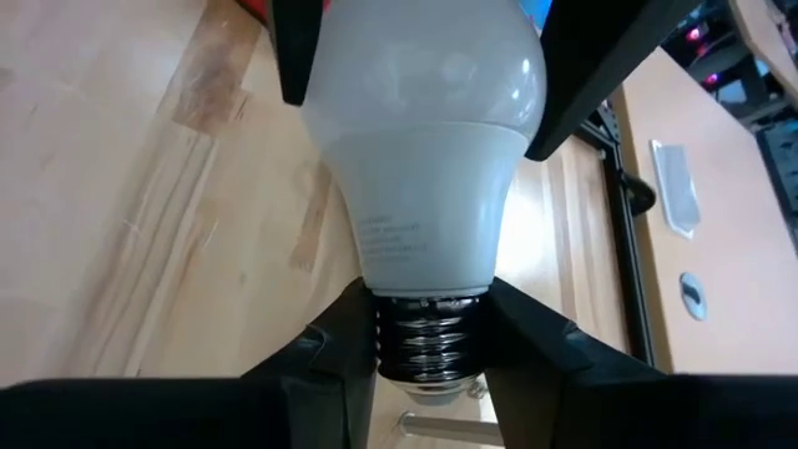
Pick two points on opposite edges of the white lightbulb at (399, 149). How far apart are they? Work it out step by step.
True size ≈ 4.5 cm
Opposite edges: (321, 149), (525, 149)
Size in the image = 525 - 321 = 204 px
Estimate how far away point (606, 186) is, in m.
0.61
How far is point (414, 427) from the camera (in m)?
0.27
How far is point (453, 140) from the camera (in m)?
0.08
